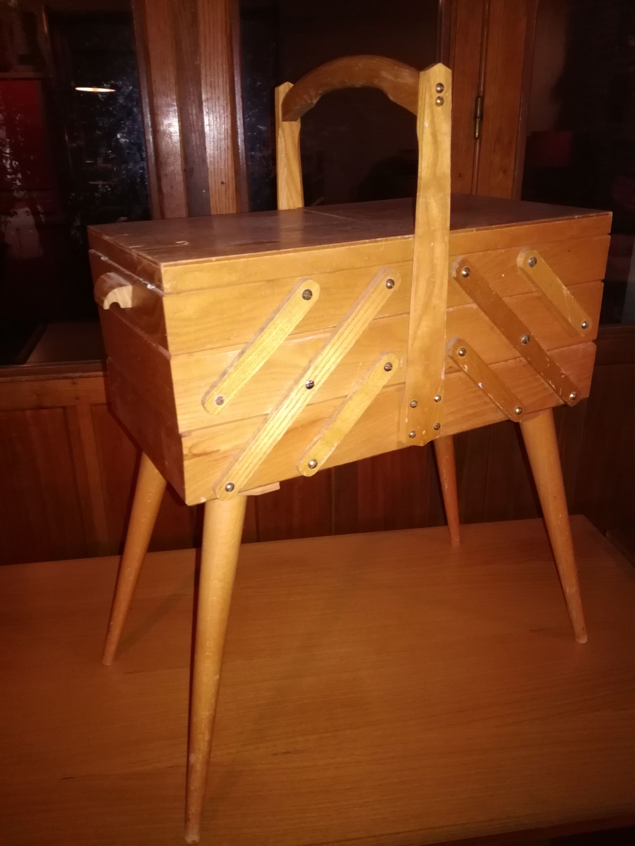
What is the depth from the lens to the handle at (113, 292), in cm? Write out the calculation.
Edge pixels: (94, 290), (132, 290)
Actual span parallel to the image plane ~ 3.2 cm
Apparent span = 132 - 94 = 38 px
Focal length ~ 660 px
Depth = focal length * actual span / apparent span = 660 * 3.2 / 38 = 55.6 cm
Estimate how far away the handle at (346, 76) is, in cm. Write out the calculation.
Edge pixels: (287, 91), (418, 83)
Actual span parallel to the image plane ~ 11.5 cm
Apparent span = sqrt((418 - 287)**2 + (91 - 83)**2) = 131 px
Depth = focal length * actual span / apparent span = 660 * 11.5 / 131 = 57.9 cm
